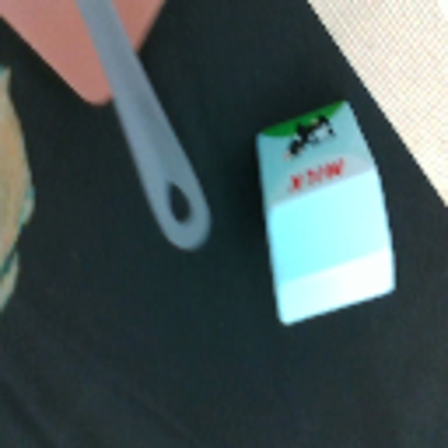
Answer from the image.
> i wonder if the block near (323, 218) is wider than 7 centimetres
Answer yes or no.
no
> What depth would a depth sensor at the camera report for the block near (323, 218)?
That's 19 centimetres.
